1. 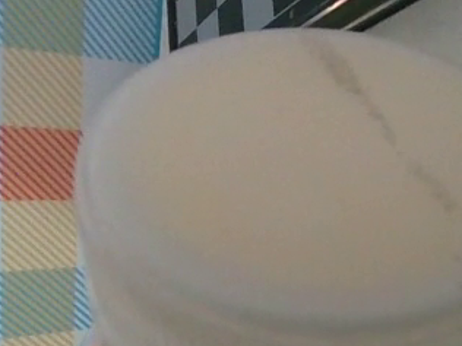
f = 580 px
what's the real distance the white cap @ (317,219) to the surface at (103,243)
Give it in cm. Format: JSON {"estimate_cm": 2.3}
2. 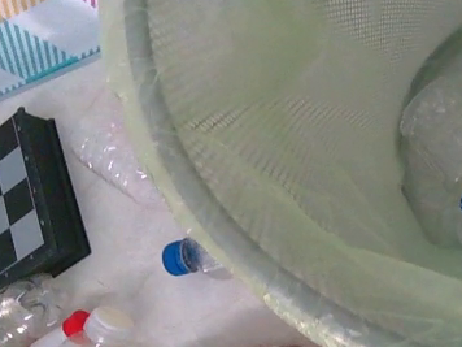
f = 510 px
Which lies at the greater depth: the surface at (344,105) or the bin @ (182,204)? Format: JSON {"estimate": "surface at (344,105)"}
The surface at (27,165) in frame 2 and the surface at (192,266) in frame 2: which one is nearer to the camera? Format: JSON {"estimate": "surface at (192,266) in frame 2"}
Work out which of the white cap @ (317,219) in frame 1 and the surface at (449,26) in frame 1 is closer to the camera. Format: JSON {"estimate": "white cap @ (317,219) in frame 1"}
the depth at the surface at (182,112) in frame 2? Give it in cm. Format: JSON {"estimate_cm": 15.6}
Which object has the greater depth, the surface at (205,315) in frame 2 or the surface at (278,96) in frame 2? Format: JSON {"estimate": "surface at (205,315) in frame 2"}
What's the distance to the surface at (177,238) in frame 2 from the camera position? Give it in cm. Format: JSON {"estimate_cm": 49.9}
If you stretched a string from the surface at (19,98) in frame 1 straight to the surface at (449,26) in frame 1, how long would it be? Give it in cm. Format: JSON {"estimate_cm": 52.6}
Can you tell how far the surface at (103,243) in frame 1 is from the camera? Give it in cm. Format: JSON {"estimate_cm": 6.2}
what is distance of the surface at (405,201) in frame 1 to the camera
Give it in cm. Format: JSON {"estimate_cm": 6.3}
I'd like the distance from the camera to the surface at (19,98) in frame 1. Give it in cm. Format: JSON {"estimate_cm": 68.8}
